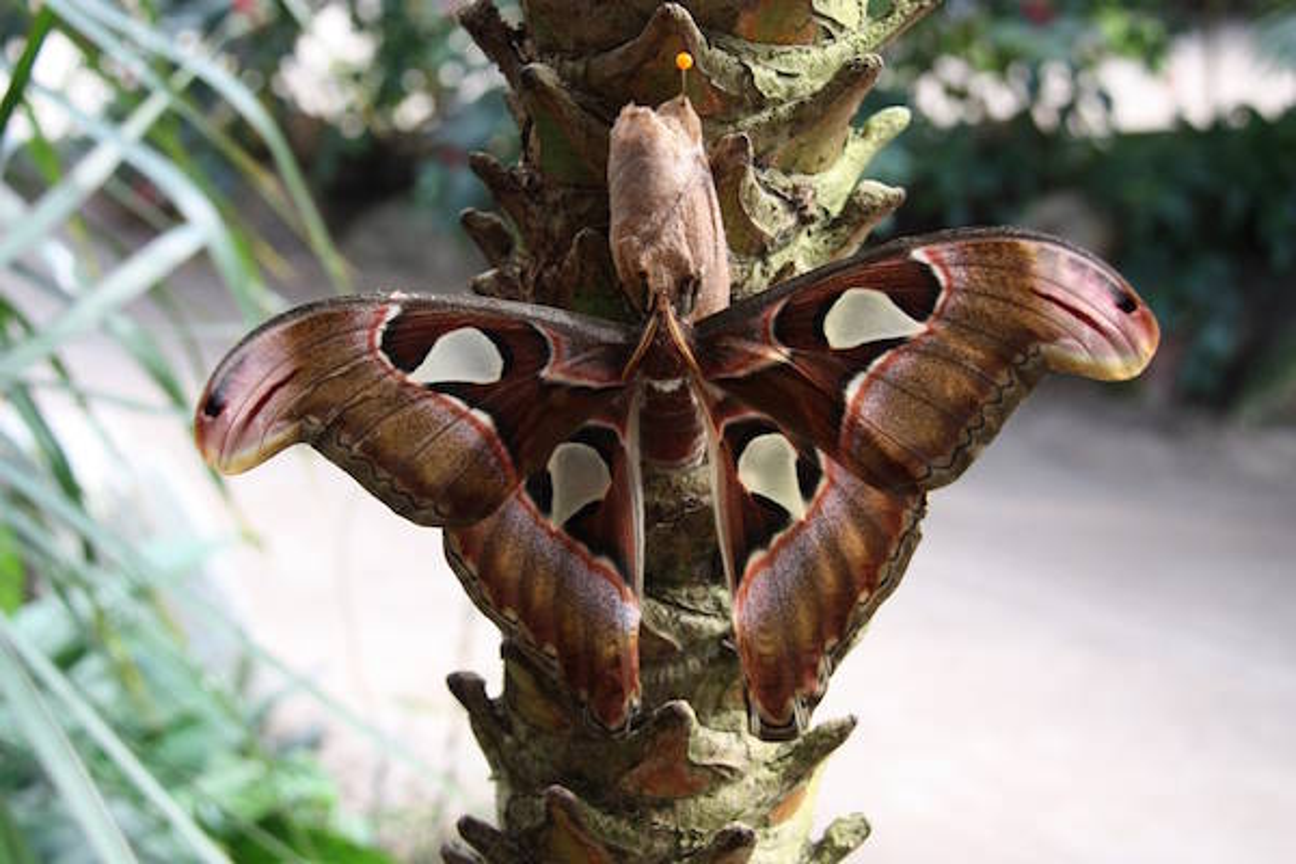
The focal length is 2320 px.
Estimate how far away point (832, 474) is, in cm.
60.3
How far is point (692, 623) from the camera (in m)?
0.626
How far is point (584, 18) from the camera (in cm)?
62.0
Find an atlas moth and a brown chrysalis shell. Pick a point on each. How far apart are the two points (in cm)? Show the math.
Atlas moth: at (683, 396), depth ≈ 60.2 cm
Brown chrysalis shell: at (666, 210), depth ≈ 56.6 cm
Gap in the image plane ≈ 4.5 cm
Depth gap = 60.2 - 56.6 = 3.6 cm
Total distance = sqrt(gap in the image plane^2 + depth gap^2) = sqrt(4.5^2 + 3.6^2) = 5.8 cm
